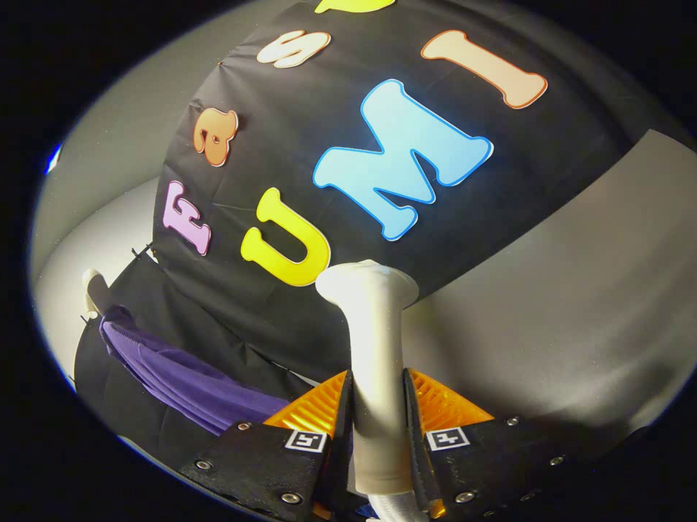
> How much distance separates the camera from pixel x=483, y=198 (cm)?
42.4 cm.
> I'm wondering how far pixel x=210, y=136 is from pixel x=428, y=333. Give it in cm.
88.0 cm.
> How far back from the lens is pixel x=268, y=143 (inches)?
21.3 in.
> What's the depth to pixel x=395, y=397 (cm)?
11.0 cm.
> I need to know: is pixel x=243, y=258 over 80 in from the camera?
No.
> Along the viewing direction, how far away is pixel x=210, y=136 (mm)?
590 mm.
